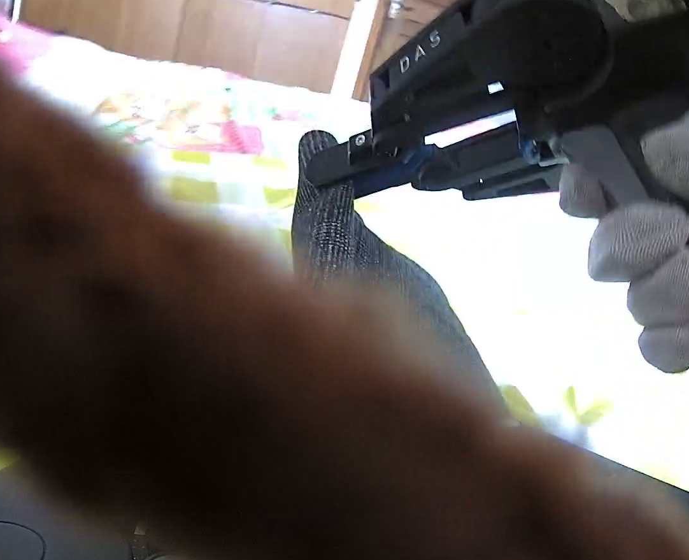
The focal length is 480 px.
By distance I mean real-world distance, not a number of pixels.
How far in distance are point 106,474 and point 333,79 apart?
253.0 cm

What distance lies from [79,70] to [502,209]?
92.1 cm

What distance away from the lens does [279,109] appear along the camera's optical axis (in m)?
0.939

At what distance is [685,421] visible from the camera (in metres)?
0.376

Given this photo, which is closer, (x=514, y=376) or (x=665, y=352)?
(x=665, y=352)

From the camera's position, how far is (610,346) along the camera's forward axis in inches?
18.17

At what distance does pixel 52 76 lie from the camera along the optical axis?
2.616 ft

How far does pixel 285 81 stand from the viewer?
2282 mm

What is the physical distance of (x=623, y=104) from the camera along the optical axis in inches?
4.89

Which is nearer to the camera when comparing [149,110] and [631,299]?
[631,299]

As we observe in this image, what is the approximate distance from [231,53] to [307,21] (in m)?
0.409

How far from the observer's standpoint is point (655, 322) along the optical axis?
0.117 meters

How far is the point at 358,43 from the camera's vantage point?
2741mm

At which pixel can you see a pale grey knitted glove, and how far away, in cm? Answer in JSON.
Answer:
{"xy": [663, 244], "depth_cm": 10.9}

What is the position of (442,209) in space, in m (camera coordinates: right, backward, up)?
(0.140, -0.665, 0.099)

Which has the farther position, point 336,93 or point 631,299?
point 336,93

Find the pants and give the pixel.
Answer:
(331,225)

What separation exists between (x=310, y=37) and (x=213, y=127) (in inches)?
67.91

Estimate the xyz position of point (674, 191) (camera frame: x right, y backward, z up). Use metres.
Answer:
(0.093, -0.109, 0.024)
